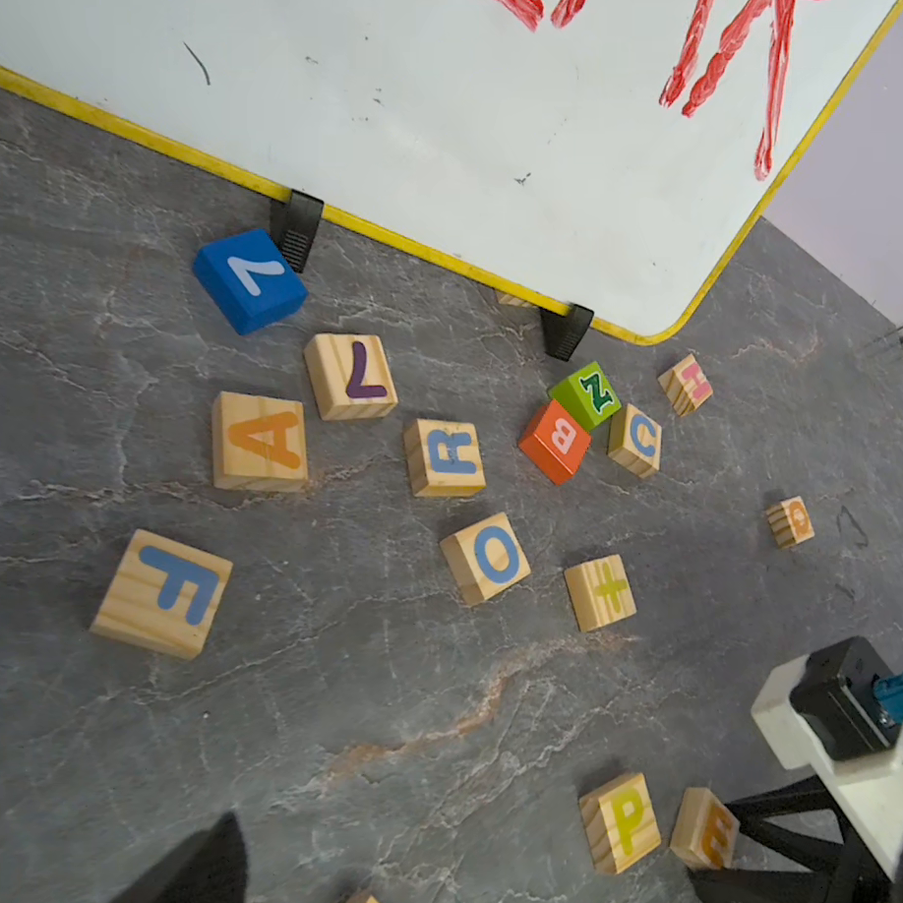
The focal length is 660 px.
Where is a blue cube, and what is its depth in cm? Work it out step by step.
Location: (243, 272)
Edges: (216, 303), (282, 255)
Span in the image = √((282 - 216)² + (303 - 255)²) = 82 px
True span ≈ 3.1 cm
Distance from the camera = focal length · true span / span in the image = 660 · 3.1 / 82 = 25.0 cm
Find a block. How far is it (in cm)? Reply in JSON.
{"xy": [158, 609], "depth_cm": 20.7}
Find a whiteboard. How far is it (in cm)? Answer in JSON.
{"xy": [276, 43], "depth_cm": 24.4}
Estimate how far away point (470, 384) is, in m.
0.340
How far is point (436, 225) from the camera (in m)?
0.311
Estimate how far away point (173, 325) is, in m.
0.252
